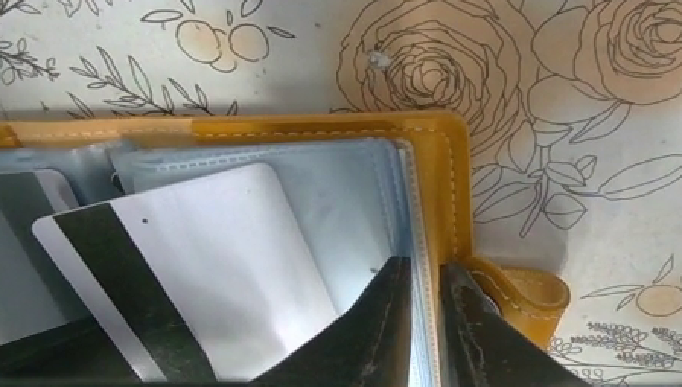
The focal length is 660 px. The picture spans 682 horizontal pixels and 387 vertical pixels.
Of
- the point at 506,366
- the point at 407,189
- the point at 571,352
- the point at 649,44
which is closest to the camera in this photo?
the point at 506,366

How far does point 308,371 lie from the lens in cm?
8.6

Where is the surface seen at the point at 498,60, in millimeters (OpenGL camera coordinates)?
(31, 26, -125)

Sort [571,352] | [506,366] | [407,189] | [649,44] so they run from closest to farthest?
[506,366], [649,44], [407,189], [571,352]

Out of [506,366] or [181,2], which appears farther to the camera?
[181,2]

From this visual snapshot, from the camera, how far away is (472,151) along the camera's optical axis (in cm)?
13.8

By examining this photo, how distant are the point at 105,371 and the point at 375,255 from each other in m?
0.073

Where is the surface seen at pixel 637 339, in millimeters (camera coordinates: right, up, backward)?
(75, -37, -158)

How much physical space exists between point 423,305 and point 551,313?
3.2cm

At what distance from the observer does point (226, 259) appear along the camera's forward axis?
15.6 cm

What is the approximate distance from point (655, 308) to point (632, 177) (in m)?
0.040

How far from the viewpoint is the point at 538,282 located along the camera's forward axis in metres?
0.149

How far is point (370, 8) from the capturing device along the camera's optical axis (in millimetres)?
125

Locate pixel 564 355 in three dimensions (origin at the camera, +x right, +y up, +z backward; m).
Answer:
(0.059, -0.043, -0.167)

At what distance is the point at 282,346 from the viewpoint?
16.8cm

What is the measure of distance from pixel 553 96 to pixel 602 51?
1.3 cm

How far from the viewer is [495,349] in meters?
0.091

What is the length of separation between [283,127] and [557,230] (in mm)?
65

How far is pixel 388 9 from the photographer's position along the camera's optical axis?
124mm

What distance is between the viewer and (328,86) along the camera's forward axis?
136 millimetres

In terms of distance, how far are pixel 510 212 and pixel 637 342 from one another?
5.2 cm

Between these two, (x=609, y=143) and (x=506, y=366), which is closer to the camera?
(x=506, y=366)

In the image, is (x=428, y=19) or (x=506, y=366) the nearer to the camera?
(x=506, y=366)
